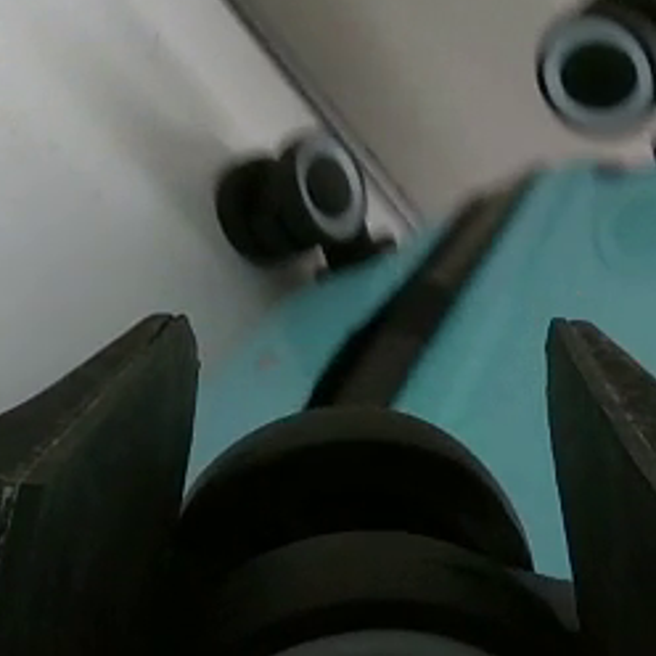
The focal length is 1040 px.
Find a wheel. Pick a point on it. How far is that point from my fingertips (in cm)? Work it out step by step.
Where the fingertips would meet: pixel (374, 339), depth ≈ 14.9 cm
Wheel: pixel (287, 205), depth ≈ 45.2 cm
Ahead = object depth - fingertip depth = 45.2 - 14.9 = 30.3 cm
Right of the fingertips ≈ -5.0 cm
Down from the fingertips ≈ -2.6 cm
Distance = √(ahead² + right² + down²) = √(30.3² + (-5.0)² + (-2.6)²) = 30.8 cm
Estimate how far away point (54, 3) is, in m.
0.421
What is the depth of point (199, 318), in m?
0.442
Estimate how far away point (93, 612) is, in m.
0.100
